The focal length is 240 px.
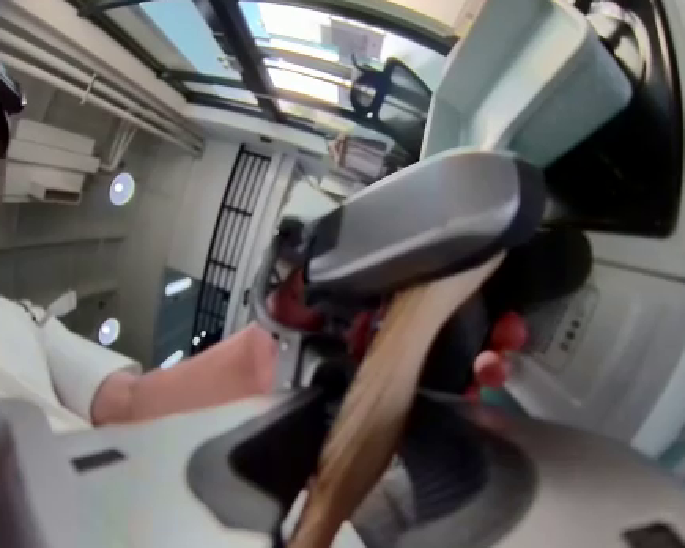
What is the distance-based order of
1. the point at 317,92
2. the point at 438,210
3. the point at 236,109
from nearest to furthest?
1. the point at 438,210
2. the point at 317,92
3. the point at 236,109

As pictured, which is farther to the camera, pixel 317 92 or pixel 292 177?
pixel 292 177

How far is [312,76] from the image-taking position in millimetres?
2092

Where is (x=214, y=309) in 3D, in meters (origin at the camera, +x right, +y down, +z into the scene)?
(-3.117, 0.854, 5.443)

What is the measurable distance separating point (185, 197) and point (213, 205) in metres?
0.792

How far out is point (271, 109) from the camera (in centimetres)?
315.4

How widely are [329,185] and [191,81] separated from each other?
3.205 metres

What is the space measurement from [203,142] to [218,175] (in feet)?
3.059

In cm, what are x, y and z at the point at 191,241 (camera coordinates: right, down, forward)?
(-355.3, -75.7, 510.8)

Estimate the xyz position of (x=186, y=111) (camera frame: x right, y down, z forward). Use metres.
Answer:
(-2.965, -3.038, 3.558)

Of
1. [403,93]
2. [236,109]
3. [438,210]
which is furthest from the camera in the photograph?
[236,109]

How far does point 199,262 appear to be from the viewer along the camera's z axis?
17.049 feet

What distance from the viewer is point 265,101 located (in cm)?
295.4

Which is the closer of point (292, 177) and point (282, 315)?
point (282, 315)

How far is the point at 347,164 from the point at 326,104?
32.93 inches

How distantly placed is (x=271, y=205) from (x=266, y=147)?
120.8 cm

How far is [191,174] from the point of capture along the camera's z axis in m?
4.856

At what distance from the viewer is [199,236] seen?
5.093 meters

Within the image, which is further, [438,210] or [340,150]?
[340,150]

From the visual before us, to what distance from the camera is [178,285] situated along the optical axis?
5.284 m

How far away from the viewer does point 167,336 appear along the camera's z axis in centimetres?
549.9

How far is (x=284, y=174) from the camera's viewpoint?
4794 millimetres

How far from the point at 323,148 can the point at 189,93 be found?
2.836 m
